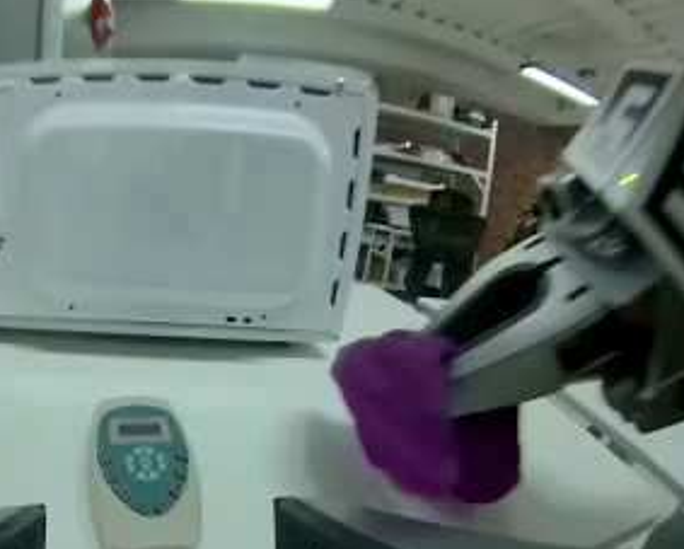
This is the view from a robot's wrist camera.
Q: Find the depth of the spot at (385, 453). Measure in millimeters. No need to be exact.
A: 189 mm.
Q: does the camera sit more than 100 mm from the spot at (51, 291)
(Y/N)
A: Y.
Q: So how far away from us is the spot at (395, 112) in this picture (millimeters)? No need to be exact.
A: 3929 mm.
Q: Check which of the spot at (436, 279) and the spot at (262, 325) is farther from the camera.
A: The spot at (436, 279).
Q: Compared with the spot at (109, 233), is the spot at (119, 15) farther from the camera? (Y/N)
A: Y.
